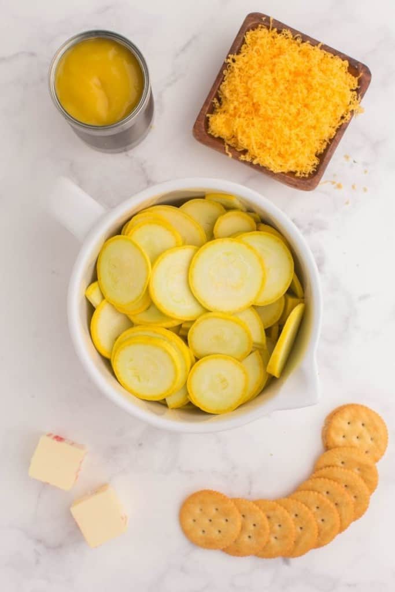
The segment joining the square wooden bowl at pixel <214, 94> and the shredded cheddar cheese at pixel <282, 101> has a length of 51 mm.
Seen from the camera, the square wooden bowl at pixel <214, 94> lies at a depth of 653 mm.
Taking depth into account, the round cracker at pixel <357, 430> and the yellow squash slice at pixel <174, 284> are 210 mm apart.
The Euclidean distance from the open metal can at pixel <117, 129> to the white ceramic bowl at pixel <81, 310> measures 131 mm.
